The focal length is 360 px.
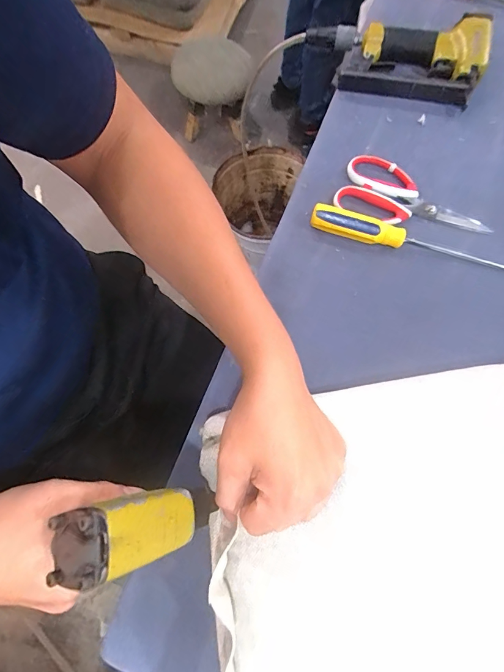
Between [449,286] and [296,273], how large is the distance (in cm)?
18.2

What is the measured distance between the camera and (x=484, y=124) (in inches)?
19.27

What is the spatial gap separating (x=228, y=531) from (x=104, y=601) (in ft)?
3.319

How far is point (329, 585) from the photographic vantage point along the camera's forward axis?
0.318m

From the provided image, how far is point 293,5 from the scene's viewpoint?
3.932 ft

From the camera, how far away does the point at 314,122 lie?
1.338m

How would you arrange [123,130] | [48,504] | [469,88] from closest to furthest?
[48,504] < [123,130] < [469,88]

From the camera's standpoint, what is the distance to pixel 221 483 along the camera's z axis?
0.277 metres

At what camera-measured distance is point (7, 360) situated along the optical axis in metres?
0.314

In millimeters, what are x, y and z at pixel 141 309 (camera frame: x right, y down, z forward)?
(-149, -35, 489)

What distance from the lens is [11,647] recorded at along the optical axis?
981 millimetres

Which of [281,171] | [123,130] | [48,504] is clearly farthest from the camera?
[281,171]

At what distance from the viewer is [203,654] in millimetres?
322

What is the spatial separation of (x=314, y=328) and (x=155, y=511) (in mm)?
256

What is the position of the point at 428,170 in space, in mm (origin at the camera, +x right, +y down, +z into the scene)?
(246, -231, 500)

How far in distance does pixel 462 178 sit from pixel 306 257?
25.8cm

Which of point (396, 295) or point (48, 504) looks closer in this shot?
point (48, 504)

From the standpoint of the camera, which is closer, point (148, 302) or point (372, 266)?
point (372, 266)

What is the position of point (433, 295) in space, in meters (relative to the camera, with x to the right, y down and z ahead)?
(0.215, -0.048, 0.424)

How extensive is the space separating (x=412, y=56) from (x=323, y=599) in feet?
2.250

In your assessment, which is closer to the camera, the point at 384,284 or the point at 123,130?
the point at 123,130

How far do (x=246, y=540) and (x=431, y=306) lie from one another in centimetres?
32.0

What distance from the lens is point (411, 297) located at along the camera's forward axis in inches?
16.67
